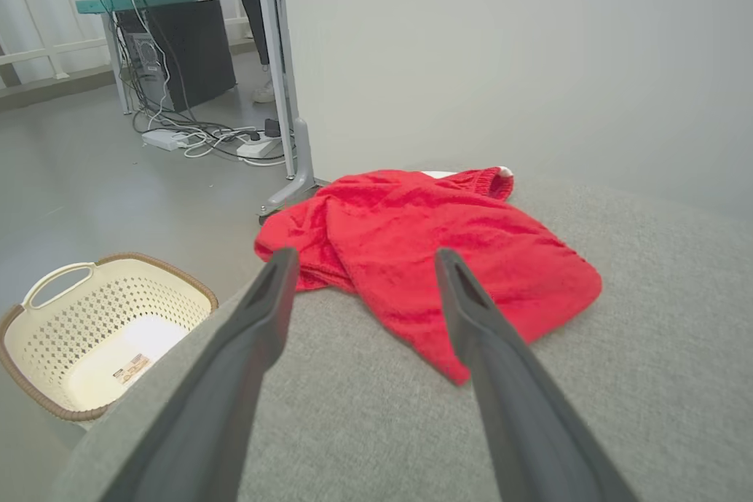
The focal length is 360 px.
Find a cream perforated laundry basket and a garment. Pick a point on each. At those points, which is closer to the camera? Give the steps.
Cream perforated laundry basket: pixel (104, 331), depth ≈ 66.2 cm
Garment: pixel (397, 245), depth ≈ 25.7 cm
Comparison: 25.7 < 66.2
Answer: garment
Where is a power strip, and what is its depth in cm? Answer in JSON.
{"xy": [167, 139], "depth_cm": 157.2}
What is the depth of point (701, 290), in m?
0.237
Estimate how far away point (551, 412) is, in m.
0.059
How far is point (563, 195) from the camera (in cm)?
35.8
